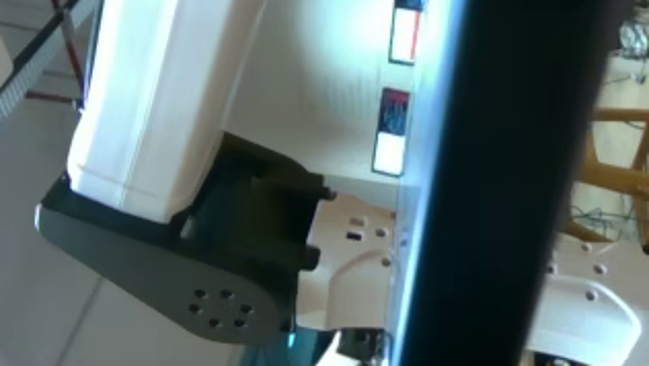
further back: the spot at (13, 101) or the spot at (23, 354)	spot at (23, 354)
Euclidean the spot at (13, 101)–the spot at (146, 83) (metres)	3.3
nearest to cam (the spot at (146, 83)|the spot at (323, 196))	spot at (146, 83)
depth reading for the spot at (105, 360) (metres)	4.0
